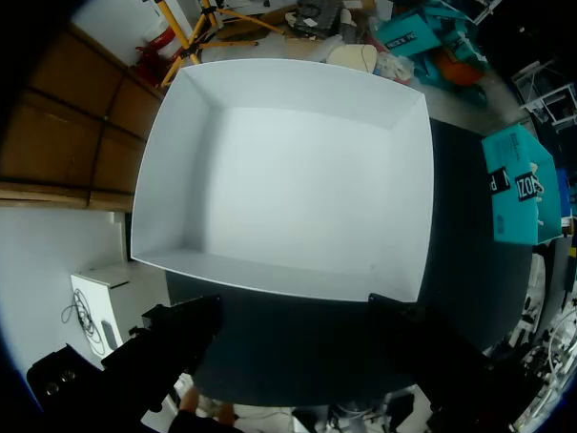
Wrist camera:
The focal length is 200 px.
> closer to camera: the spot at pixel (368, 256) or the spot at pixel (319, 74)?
the spot at pixel (319, 74)
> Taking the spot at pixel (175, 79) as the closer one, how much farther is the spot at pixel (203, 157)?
13.3 cm
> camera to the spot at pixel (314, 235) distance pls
33.8 cm
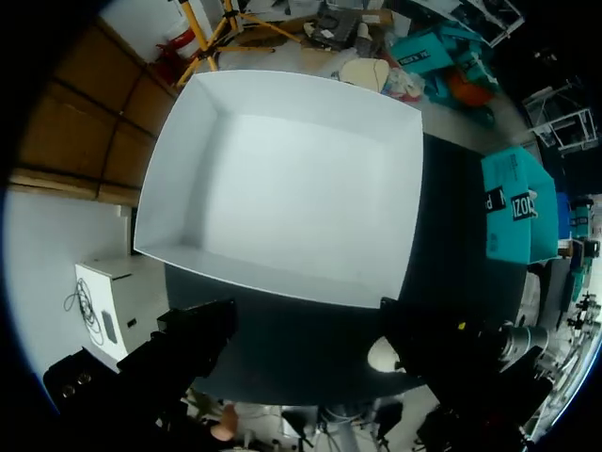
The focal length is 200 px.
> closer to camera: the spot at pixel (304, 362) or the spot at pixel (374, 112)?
the spot at pixel (374, 112)
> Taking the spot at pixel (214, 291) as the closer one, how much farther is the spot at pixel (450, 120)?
75.9 cm
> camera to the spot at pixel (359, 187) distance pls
36.0 cm
